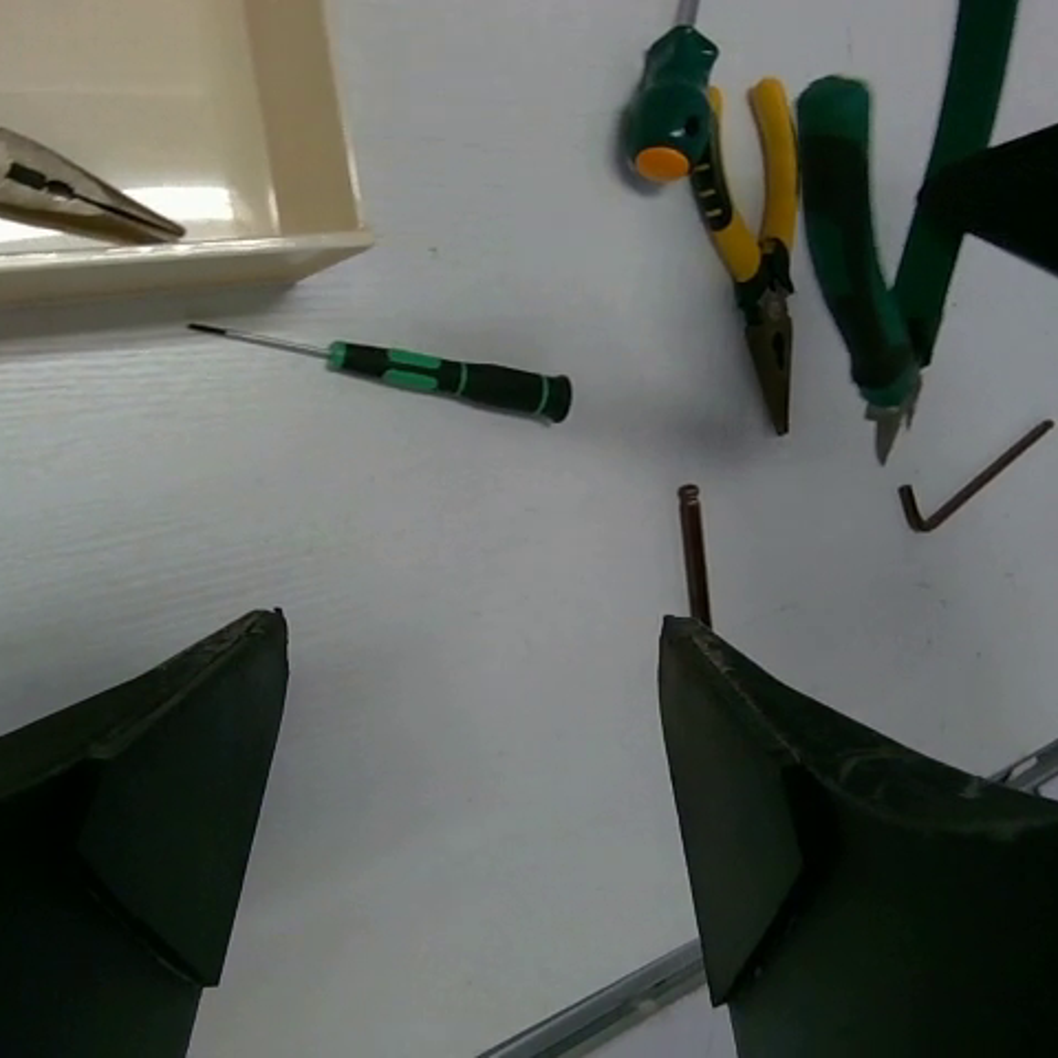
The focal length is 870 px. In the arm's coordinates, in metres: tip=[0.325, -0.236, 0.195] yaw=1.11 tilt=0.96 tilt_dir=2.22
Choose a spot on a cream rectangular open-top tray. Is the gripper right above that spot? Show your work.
Cream rectangular open-top tray: at (199, 104)
Where the gripper would land: (216, 559)
Gap right in the picture ≈ -0.006 m
Gap up in the picture ≈ 0.151 m
Picture right, in the arm's axes = (cos(yaw), sin(yaw)) = (cos(1.11), sin(1.11)) = (0.445, 0.896)
Picture up, in the arm's axes = (-sin(yaw), cos(yaw)) = (-0.896, 0.445)
Move = gap right · picture right + gap up · picture up = -0.006 · (0.445, 0.896) + 0.151 · (-0.896, 0.445) = (-0.138, 0.062) m
New position = tip + move = (0.325, -0.236) + (-0.138, 0.062) = (0.187, -0.174) m
Length of the move = √((-0.138)² + 0.062²) = 0.151 m
Lined up (within 0.02 m)? 0.151 ≥ 0.02, so no
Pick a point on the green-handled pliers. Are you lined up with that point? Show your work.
Green-handled pliers: at (891, 329)
Where the gripper would land: (216, 559)
Gap right in the picture ≈ 0.155 m
Gap up in the picture ≈ 0.070 m
Picture right, in the arm's axes = (cos(yaw), sin(yaw)) = (cos(1.11), sin(1.11)) = (0.445, 0.896)
Picture up, in the arm's axes = (-sin(yaw), cos(yaw)) = (-0.896, 0.445)
Move = gap right · picture right + gap up · picture up = 0.155 · (0.445, 0.896) + 0.070 · (-0.896, 0.445) = (0.006, 0.170) m
New position = tip + move = (0.325, -0.236) + (0.006, 0.170) = (0.331, -0.066) m
Length of the move = √(0.006² + 0.170²) = 0.170 m
Lined up (within 0.02 m)? 0.170 ≥ 0.02, so no
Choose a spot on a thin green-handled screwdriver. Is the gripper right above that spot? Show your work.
Thin green-handled screwdriver: at (494, 386)
Where the gripper would land: (216, 559)
Gap right in the picture ≈ 0.102 m
Gap up in the picture ≈ 0.064 m
Picture right, in the arm's axes = (cos(yaw), sin(yaw)) = (cos(1.11), sin(1.11)) = (0.445, 0.896)
Picture up, in the arm's axes = (-sin(yaw), cos(yaw)) = (-0.896, 0.445)
Move = gap right · picture right + gap up · picture up = 0.102 · (0.445, 0.896) + 0.064 · (-0.896, 0.445) = (-0.012, 0.120) m
New position = tip + move = (0.325, -0.236) + (-0.012, 0.120) = (0.313, -0.116) m
Length of the move = √((-0.012)² + 0.120²) = 0.121 m
Lined up (within 0.02 m)? 0.121 ≥ 0.02, so no
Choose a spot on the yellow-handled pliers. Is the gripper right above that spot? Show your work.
Yellow-handled pliers: at (759, 258)
Where the gripper would land: (216, 559)
Gap right in the picture ≈ 0.241 m
Gap up in the picture ≈ 0.129 m
Picture right, in the arm's axes = (cos(yaw), sin(yaw)) = (cos(1.11), sin(1.11)) = (0.445, 0.896)
Picture up, in the arm's axes = (-sin(yaw), cos(yaw)) = (-0.896, 0.445)
Move = gap right · picture right + gap up · picture up = 0.241 · (0.445, 0.896) + 0.129 · (-0.896, 0.445) = (-0.008, 0.273) m
New position = tip + move = (0.325, -0.236) + (-0.008, 0.273) = (0.317, 0.037) m
Length of the move = √((-0.008)² + 0.273²) = 0.273 m
Lined up (within 0.02 m)? 0.273 ≥ 0.02, so no
